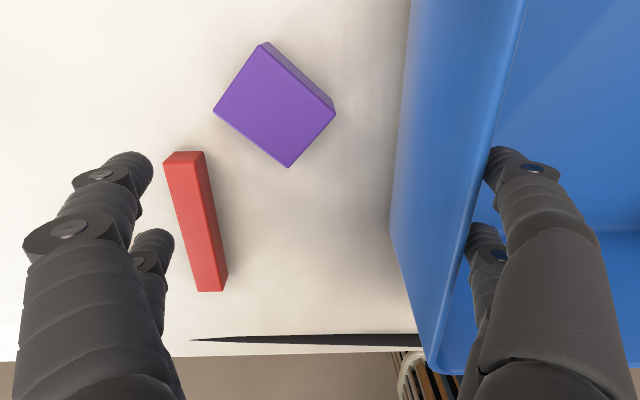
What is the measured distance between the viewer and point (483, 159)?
0.367 feet

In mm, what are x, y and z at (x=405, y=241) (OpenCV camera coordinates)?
(60, 29, 217)

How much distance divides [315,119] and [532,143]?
0.567ft

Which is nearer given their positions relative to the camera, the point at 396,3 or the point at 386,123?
the point at 396,3

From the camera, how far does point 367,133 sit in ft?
0.79

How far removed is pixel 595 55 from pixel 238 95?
0.24 metres

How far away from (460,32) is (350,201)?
164 mm

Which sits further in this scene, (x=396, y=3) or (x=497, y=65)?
(x=396, y=3)

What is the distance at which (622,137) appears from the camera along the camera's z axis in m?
0.24

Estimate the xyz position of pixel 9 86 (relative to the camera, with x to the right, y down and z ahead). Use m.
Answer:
(-0.217, -0.079, 0.217)

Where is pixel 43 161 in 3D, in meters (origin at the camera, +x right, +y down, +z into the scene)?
(-0.218, -0.030, 0.245)

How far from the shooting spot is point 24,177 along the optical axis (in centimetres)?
25.1

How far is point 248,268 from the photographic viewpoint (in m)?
0.30

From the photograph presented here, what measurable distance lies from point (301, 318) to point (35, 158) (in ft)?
0.91

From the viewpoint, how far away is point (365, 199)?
26.9 centimetres

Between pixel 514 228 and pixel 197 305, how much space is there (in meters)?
0.32

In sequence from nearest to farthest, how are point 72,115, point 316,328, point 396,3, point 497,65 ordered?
point 497,65 → point 396,3 → point 72,115 → point 316,328

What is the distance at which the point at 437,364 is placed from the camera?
175mm

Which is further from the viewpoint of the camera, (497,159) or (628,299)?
(628,299)

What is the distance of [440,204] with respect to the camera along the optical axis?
14.8 centimetres

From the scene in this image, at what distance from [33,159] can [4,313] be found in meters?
0.20

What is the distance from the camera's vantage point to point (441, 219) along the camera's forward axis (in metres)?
0.15

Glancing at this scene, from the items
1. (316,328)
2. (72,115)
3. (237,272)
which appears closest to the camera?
(72,115)
